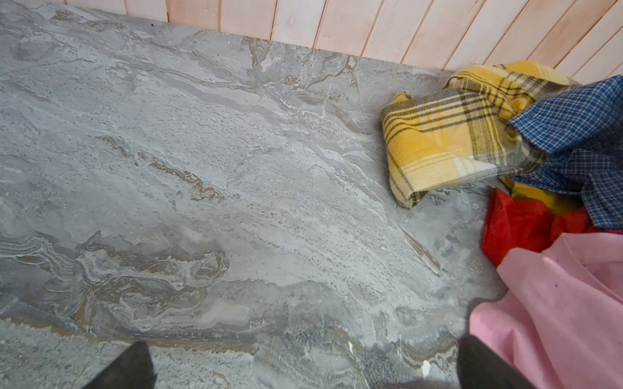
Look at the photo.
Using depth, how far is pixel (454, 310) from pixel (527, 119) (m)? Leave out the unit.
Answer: 0.180
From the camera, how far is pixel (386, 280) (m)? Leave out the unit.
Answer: 0.272
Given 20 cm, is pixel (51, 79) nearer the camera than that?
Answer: No.
